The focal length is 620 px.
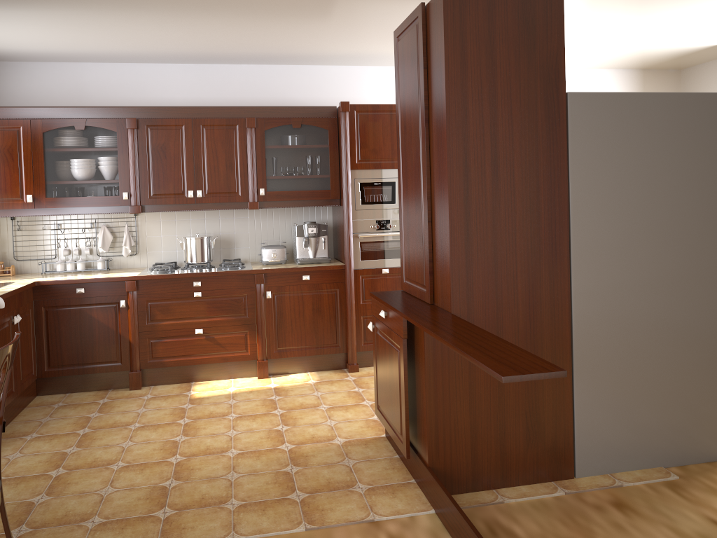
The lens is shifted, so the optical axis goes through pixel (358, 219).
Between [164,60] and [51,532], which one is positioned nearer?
[51,532]

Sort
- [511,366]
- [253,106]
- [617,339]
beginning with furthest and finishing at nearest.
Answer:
[253,106]
[617,339]
[511,366]

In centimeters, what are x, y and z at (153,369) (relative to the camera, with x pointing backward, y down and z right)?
(-448, 109, -148)

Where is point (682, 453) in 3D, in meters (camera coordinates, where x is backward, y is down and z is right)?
(-2.93, 1.11, 1.53)

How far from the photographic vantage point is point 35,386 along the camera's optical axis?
14.1ft

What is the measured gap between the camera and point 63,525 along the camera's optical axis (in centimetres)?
255

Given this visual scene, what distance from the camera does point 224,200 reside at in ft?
15.2

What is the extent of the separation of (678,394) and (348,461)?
63.6 inches

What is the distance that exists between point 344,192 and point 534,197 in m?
2.10

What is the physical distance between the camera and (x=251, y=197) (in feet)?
15.3

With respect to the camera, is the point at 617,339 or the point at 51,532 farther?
the point at 617,339

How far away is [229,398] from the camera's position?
13.6ft

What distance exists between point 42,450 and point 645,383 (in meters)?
3.12

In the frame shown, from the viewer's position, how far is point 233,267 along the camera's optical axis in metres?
4.63

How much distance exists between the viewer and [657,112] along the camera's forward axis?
2.86m

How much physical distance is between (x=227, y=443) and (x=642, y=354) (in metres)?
2.17

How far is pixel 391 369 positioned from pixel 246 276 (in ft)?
6.25

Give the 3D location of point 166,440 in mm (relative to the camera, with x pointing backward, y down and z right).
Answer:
(-3427, 1226, -1060)

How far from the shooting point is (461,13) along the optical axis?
2.65m

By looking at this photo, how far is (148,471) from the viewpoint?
3036 millimetres

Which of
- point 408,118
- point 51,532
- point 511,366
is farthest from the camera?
point 408,118

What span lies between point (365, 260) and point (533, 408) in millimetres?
2188

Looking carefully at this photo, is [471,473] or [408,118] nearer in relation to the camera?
[471,473]
